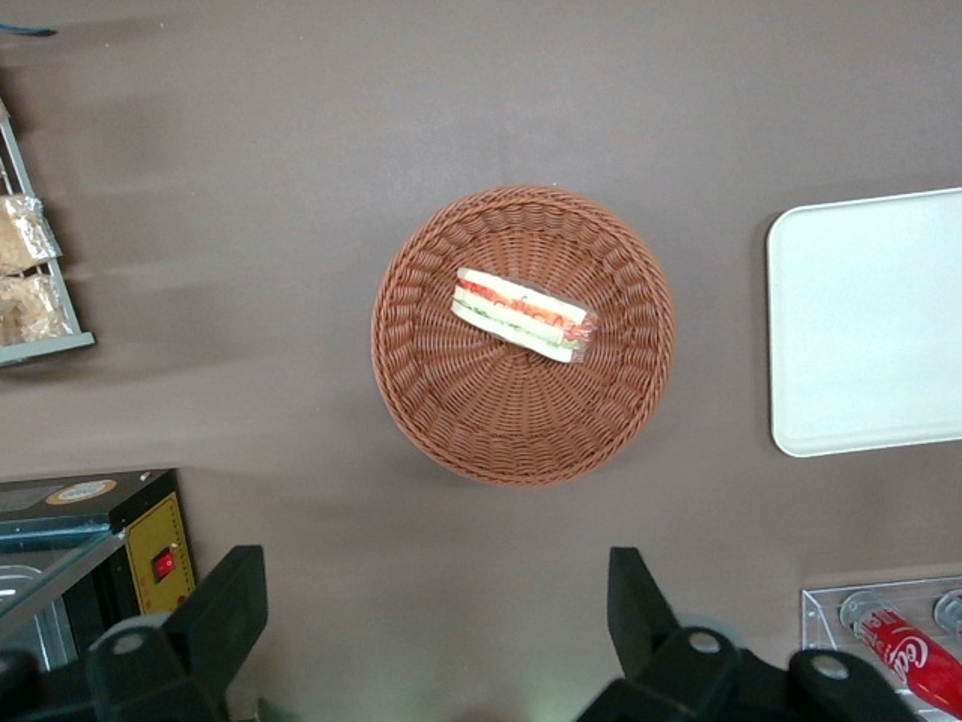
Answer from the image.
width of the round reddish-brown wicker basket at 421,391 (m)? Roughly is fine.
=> 0.29m
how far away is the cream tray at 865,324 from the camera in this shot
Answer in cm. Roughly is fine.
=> 61cm
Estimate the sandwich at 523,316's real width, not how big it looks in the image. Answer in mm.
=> 52mm
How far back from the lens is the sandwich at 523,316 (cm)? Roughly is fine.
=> 51cm
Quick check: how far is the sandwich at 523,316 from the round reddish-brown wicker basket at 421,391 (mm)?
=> 151mm
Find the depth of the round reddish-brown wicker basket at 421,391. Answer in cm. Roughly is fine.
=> 60cm
